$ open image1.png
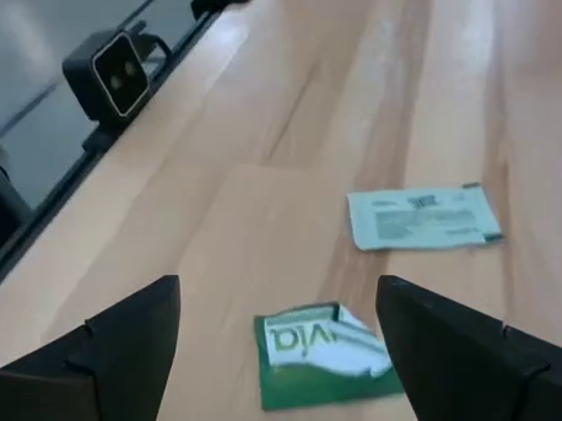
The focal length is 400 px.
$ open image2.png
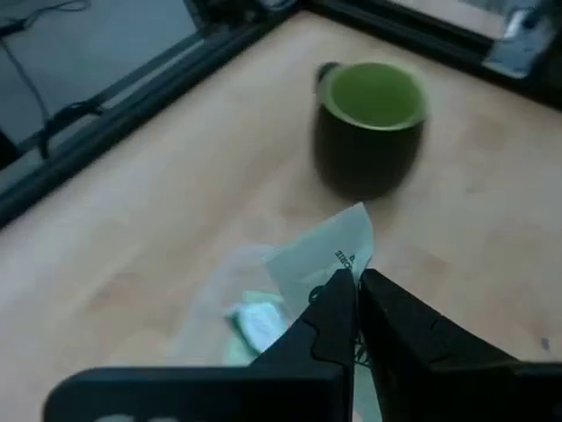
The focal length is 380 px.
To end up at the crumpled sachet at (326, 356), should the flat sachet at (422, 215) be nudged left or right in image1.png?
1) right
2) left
2)
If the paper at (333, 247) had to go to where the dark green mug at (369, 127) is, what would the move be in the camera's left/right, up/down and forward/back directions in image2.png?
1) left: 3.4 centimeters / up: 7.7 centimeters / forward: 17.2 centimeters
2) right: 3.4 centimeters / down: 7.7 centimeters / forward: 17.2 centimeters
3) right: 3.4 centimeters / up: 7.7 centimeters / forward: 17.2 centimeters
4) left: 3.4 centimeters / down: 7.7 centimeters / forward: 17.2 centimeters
3)
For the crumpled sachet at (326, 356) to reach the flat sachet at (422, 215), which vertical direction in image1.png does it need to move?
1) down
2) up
2)
